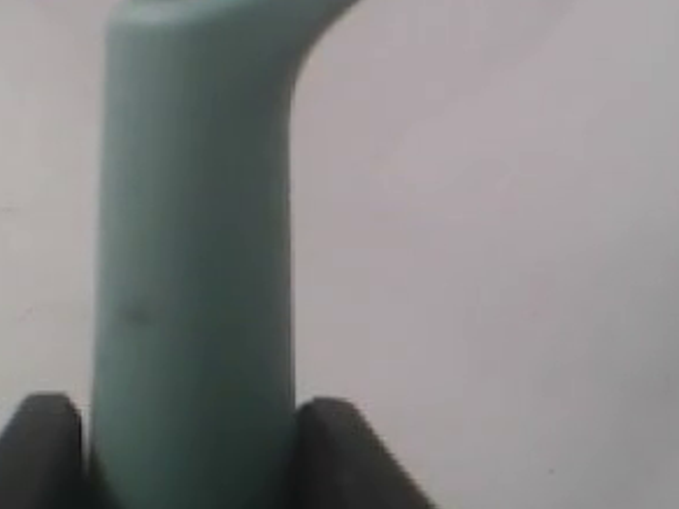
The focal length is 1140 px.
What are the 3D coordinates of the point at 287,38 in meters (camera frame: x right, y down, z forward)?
(-0.005, -0.021, 0.109)

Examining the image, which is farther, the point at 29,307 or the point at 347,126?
the point at 347,126

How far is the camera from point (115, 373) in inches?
4.16

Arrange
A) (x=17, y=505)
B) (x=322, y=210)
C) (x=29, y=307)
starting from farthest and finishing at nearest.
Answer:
(x=322, y=210) → (x=29, y=307) → (x=17, y=505)

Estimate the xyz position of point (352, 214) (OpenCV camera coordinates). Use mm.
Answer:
(4, -11, 324)

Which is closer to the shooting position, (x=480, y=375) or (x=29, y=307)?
(x=29, y=307)

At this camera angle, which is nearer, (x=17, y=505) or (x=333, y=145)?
(x=17, y=505)

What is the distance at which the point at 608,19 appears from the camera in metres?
0.354

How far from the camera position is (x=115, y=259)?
0.106 m

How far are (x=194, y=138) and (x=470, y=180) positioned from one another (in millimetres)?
235

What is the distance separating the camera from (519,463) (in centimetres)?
32.4

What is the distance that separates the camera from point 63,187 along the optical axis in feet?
0.994

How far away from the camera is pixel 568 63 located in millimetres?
348

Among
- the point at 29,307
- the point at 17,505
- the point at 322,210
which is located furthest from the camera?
the point at 322,210

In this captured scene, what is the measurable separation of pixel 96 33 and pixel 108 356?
0.223m

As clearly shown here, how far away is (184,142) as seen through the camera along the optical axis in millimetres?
105

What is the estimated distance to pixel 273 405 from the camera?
110 millimetres

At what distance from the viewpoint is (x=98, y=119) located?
0.309 meters

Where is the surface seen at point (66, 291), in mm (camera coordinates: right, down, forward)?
(-72, 10, 299)

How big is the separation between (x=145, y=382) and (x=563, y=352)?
0.242 metres

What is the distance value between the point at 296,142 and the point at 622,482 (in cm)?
12.7

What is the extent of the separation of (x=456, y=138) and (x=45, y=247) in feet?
0.398

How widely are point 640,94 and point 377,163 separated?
0.274 ft
